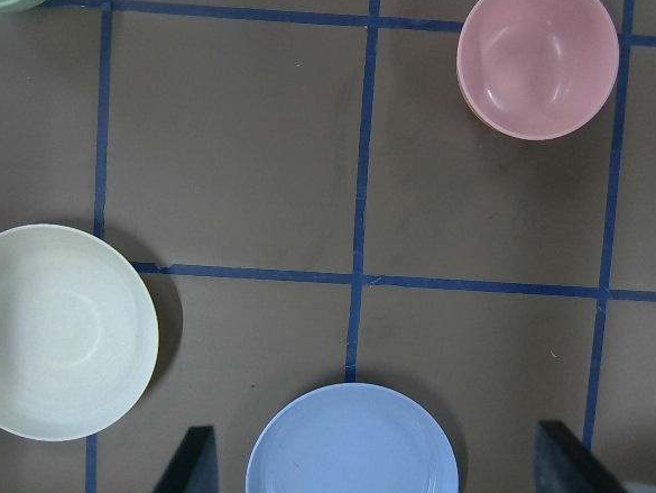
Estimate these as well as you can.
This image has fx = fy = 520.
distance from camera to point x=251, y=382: 506 mm
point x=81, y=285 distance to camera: 492 mm
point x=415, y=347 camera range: 505 mm
